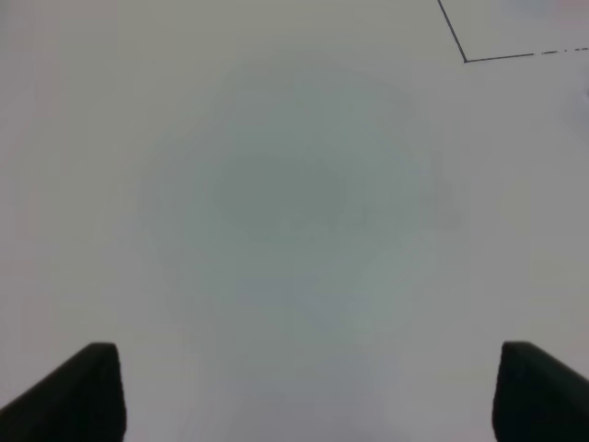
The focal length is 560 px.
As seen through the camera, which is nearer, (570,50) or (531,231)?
(531,231)

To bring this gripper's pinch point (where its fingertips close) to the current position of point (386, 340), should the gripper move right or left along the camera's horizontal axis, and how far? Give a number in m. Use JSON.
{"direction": "right", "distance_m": 0.054}

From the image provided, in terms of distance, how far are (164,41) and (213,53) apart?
4.8 centimetres

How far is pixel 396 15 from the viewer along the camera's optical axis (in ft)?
1.819

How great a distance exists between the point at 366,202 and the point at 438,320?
106mm

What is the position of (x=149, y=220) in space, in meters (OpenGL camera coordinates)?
(-0.109, 0.003, -0.408)

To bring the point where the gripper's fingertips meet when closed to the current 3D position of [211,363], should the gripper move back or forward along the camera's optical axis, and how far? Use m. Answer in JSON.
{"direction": "forward", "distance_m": 0.230}

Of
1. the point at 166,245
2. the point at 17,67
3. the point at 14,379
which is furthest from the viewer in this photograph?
the point at 17,67

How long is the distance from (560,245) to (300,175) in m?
0.201

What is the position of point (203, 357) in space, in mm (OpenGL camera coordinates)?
(-61, -85, -355)

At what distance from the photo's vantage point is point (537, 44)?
0.536 metres

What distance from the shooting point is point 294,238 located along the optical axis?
0.409 meters

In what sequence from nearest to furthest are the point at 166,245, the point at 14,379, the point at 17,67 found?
the point at 14,379 → the point at 166,245 → the point at 17,67

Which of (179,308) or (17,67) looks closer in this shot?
(179,308)

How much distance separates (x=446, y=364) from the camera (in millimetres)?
112

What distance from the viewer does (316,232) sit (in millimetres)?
413

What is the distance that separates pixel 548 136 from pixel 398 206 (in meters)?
0.153

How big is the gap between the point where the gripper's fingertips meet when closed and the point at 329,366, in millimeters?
242

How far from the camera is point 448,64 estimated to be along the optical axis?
0.517 m

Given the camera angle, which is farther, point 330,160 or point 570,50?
point 570,50

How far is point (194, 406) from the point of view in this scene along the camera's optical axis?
0.339m

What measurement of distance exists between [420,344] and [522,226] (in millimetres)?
130

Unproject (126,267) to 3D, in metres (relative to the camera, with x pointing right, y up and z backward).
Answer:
(-0.119, -0.030, -0.386)

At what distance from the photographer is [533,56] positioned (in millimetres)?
526

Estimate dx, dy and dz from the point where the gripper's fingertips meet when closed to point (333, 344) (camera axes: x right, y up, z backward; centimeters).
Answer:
(1.9, -4.9, -24.2)

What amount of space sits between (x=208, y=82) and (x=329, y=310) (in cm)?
23.6

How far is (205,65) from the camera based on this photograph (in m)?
0.501
